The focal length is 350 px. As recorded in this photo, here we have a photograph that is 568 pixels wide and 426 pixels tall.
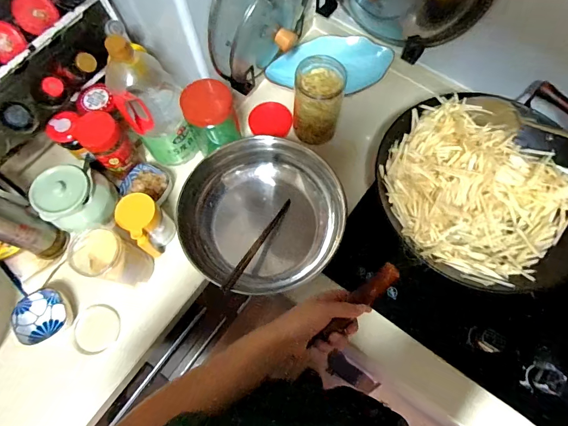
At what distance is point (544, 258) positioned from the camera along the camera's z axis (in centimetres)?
56.7

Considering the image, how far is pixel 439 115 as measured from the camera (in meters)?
0.64

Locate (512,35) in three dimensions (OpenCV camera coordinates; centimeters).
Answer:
(51.5, -40.1, 80.0)

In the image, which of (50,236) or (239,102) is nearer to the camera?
(50,236)

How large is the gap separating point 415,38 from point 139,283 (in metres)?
0.74

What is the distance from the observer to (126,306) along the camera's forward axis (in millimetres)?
678

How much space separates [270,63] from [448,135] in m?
0.42

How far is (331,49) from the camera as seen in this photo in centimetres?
80.3

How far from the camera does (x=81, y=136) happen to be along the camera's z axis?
2.142ft

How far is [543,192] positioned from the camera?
60.2cm

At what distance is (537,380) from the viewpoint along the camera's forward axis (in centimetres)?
59.2

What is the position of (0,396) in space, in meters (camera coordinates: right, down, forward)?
(-0.503, 0.326, 0.629)

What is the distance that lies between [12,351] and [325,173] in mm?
651

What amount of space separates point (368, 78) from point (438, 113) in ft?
0.79

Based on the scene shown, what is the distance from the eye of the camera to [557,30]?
0.74 meters

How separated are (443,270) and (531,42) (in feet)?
1.97

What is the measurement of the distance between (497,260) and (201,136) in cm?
57.7

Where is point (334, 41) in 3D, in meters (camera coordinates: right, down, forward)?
(0.115, -0.392, 0.808)

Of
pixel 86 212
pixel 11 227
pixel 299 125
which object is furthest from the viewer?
pixel 299 125

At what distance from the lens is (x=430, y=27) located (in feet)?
2.35

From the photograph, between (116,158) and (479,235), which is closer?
(479,235)

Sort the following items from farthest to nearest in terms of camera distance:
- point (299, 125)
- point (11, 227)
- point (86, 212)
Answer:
point (299, 125) → point (86, 212) → point (11, 227)

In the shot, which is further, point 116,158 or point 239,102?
point 239,102
